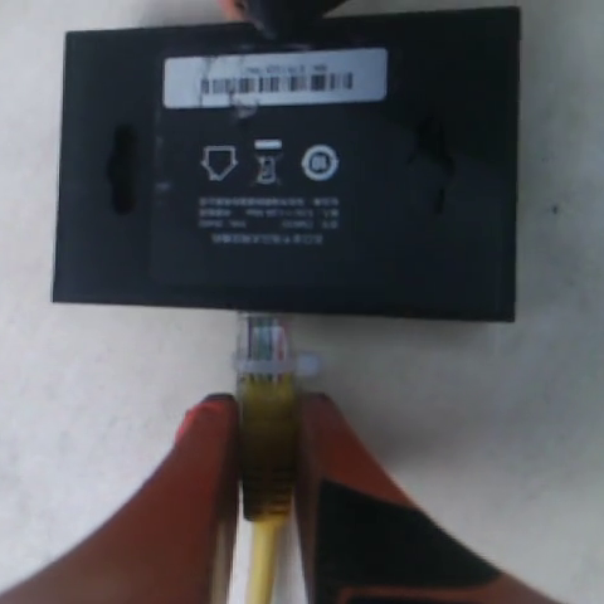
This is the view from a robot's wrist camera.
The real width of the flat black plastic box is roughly 1.9 inches.
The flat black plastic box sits 4.2 inches from the camera.
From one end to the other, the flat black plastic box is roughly 3.2 inches.
